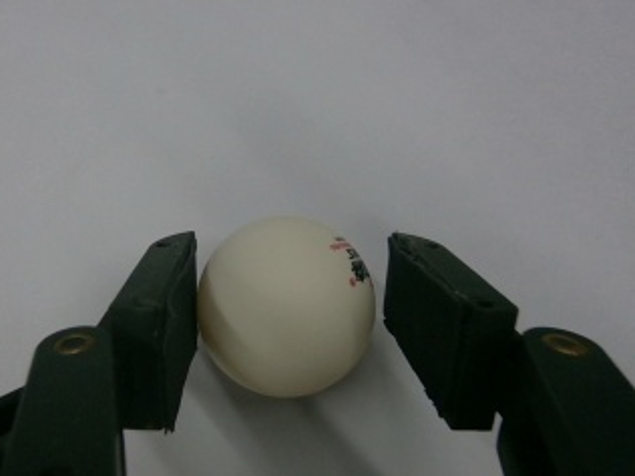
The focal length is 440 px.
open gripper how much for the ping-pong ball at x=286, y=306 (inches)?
1.3
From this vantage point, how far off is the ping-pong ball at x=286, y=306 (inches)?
3.1
